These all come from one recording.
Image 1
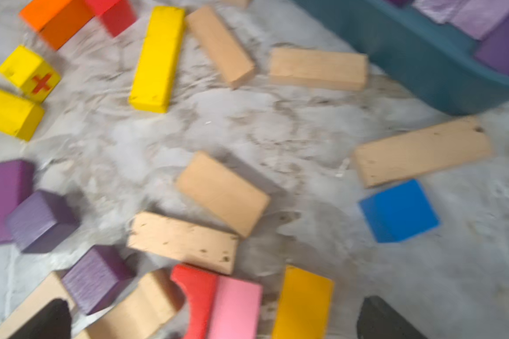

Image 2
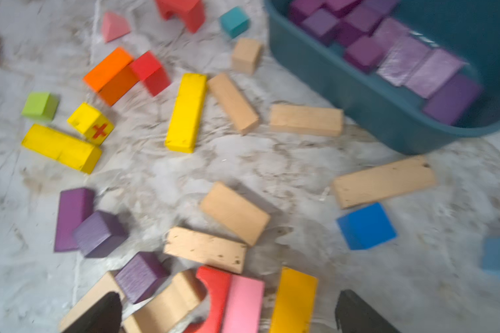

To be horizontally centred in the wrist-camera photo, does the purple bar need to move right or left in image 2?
right
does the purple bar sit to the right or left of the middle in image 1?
left
